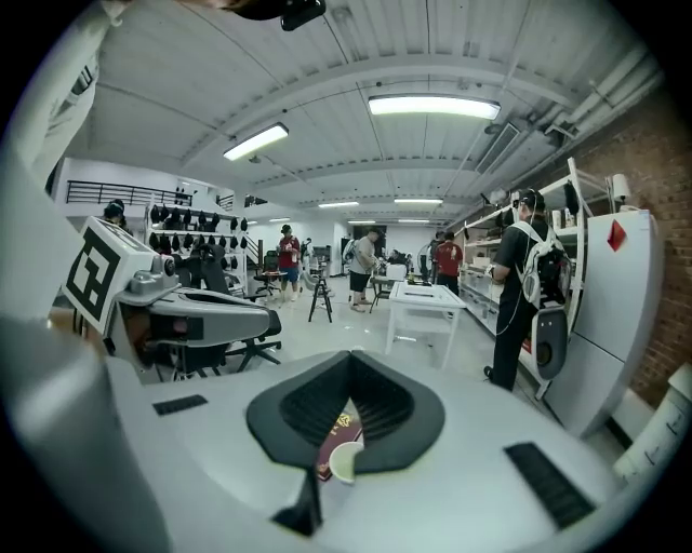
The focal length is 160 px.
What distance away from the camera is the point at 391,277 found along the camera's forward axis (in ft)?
9.229

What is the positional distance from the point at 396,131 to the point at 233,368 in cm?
347.0

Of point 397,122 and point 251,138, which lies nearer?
point 251,138

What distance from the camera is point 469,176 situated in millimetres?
2657

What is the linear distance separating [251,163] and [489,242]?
15.062 feet

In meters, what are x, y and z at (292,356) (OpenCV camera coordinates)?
(-0.656, 0.929, 1.581)

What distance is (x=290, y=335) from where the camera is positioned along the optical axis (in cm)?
201.9

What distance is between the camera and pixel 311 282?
244.5 centimetres

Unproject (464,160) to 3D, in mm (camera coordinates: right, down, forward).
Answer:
(1682, -1684, 1893)

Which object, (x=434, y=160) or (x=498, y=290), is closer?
(x=498, y=290)

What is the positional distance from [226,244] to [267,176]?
185.0 centimetres

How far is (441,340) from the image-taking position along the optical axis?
193.8cm

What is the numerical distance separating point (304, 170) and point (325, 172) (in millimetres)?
530

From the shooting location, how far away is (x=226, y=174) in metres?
2.879

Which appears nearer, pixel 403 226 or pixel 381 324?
pixel 381 324

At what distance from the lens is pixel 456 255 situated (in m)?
2.550

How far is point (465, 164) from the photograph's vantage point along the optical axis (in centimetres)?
218.6
